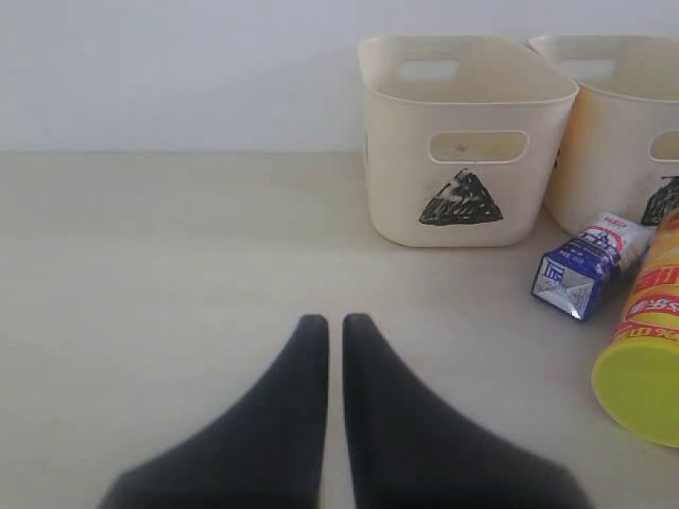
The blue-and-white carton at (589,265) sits 39.1 cm from the camera.
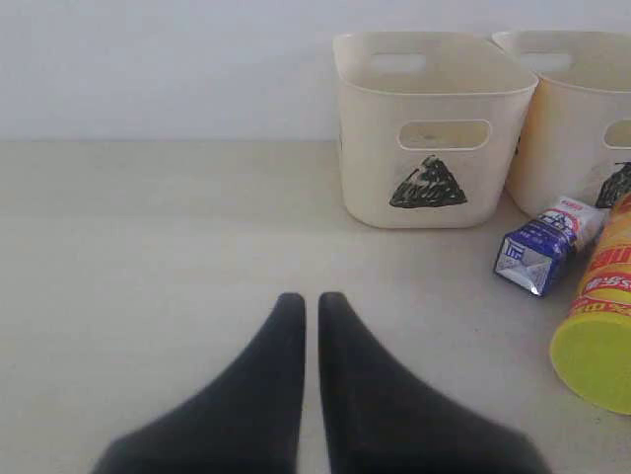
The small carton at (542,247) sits 39.2 cm from the camera.
